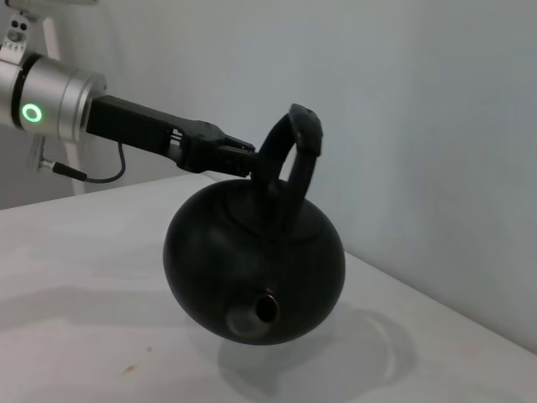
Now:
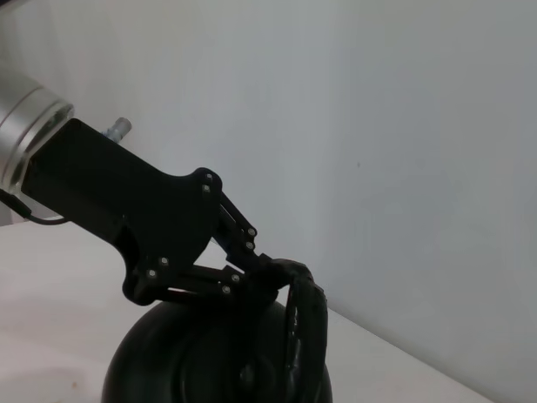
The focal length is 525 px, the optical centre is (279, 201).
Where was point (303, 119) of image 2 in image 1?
[370, 83]
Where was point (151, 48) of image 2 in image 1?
[209, 14]
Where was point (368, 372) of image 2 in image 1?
[440, 342]
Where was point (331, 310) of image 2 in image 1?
[397, 279]
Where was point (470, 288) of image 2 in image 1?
out of view
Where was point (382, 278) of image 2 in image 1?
[454, 247]
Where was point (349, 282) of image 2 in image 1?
[417, 251]
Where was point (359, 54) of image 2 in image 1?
[435, 11]
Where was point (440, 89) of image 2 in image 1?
[526, 45]
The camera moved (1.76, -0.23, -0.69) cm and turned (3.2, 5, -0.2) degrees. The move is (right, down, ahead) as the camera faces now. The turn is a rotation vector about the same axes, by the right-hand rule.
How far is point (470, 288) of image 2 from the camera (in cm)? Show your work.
In image 1: out of view, so can't triangulate
Depth: about 40.3 cm
